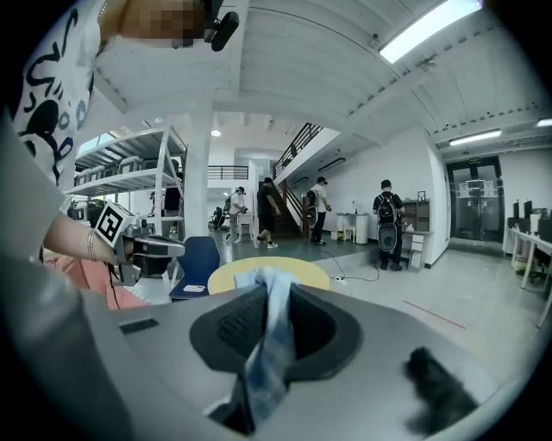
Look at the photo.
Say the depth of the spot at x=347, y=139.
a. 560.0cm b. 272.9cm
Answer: b
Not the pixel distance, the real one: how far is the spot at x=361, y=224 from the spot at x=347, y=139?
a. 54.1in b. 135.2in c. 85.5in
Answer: c
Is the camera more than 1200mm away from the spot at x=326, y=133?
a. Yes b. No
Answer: a
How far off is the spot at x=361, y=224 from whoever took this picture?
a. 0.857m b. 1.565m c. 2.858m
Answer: c
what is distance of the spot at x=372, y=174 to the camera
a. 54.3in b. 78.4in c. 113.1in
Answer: c
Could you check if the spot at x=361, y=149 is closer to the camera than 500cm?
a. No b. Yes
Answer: b
